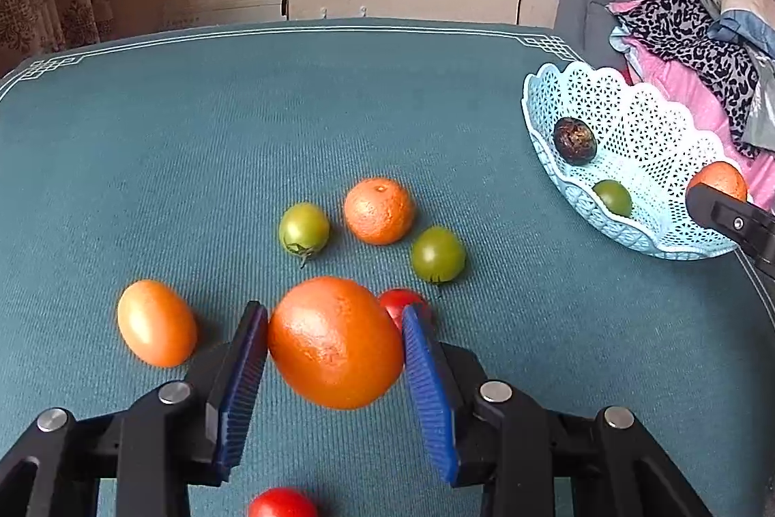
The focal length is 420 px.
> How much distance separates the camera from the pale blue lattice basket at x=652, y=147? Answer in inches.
~12.1 in
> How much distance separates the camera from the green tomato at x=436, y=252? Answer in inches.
~8.5 in
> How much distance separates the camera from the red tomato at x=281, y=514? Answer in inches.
~5.1 in
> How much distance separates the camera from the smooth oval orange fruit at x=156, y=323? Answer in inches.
~6.8 in
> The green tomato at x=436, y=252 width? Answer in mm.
~29 mm
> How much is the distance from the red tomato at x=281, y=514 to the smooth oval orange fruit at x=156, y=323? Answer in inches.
~3.9 in
